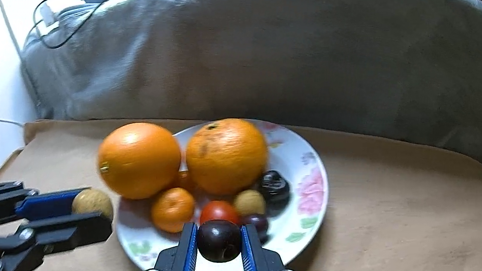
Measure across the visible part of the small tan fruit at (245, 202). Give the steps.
Real size ≈ 2.4 cm
Edge pixels: (233, 204), (264, 201)
Apparent size = sqrt((264 - 233)^2 + (204 - 201)^2) = 31 px
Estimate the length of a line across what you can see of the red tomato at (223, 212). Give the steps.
Real size ≈ 2.7 cm
Edge pixels: (200, 213), (236, 212)
Apparent size = sqrt((236 - 200)^2 + (213 - 212)^2) = 36 px
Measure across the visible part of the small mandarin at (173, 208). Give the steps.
Real size ≈ 3.9 cm
Edge pixels: (159, 229), (186, 190)
Apparent size = sqrt((186 - 159)^2 + (229 - 190)^2) = 47 px
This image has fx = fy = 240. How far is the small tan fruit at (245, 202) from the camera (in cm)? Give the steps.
Depth = focal length * real size / apparent size = 240 * 2.4 / 31 = 18.6 cm
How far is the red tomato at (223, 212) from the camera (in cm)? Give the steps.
Depth = focal length * real size / apparent size = 240 * 2.7 / 36 = 18.0 cm
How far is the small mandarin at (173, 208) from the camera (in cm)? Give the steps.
Depth = focal length * real size / apparent size = 240 * 3.9 / 47 = 19.9 cm
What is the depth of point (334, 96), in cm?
20.0
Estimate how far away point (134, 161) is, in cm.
16.3
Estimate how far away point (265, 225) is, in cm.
15.8
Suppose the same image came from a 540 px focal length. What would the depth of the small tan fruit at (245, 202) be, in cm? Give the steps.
Depth = focal length * real size / apparent size = 540 * 2.4 / 31 = 41.8 cm
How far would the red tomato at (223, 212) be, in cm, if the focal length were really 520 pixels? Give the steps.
Depth = focal length * real size / apparent size = 520 * 2.7 / 36 = 39.0 cm
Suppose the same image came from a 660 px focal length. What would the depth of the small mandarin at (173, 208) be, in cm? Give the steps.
Depth = focal length * real size / apparent size = 660 * 3.9 / 47 = 54.8 cm
